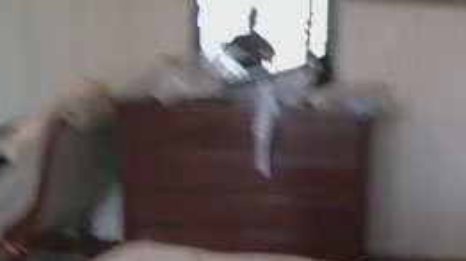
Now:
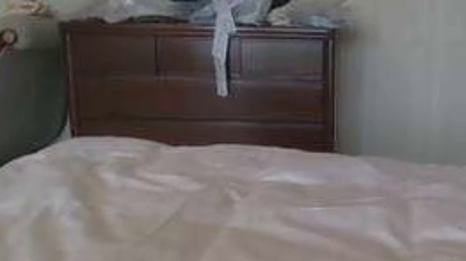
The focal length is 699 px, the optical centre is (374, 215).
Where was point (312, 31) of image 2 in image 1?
[350, 115]
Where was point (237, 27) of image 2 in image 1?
[279, 109]
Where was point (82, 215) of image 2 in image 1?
out of view
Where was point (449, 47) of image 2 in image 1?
out of view
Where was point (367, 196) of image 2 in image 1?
out of view
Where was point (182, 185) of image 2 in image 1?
out of view
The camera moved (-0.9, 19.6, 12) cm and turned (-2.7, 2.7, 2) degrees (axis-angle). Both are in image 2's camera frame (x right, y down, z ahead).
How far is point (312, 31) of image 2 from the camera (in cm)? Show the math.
In image 1: (350, 115)
Lens distortion: small
Without the rotation = (350, 115) rotated by (2.7, -2.7, -2) degrees = (313, 82)
Shift in y = 82 − 31 = 51 px
Pixels from centre = 82 − 215 = -133 px
Depth = (focal length × move down − pixels from centre × move ahead) ÷ shift = (699 × 19.6 − (-133) × 12) ÷ 51 = (13700.4 − (-1596)) ÷ 51 = 15296.4 ÷ 51 = 299.9 cm
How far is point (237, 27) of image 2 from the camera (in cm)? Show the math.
In image 1: (279, 109)
Lens distortion: small
Without the rotation = (279, 109) rotated by (2.7, -2.7, -2) degrees = (240, 78)
Shift in y = 78 − 27 = 51 px
Pixels from centre = 78 − 215 = -137 px
Depth = (focal length × move down − pixels from centre × move ahead) ÷ shift = (699 × 19.6 − (-137) × 12) ÷ 51 = (13700.4 − (-1644)) ÷ 51 = 15344.4 ÷ 51 = 300.9 cm
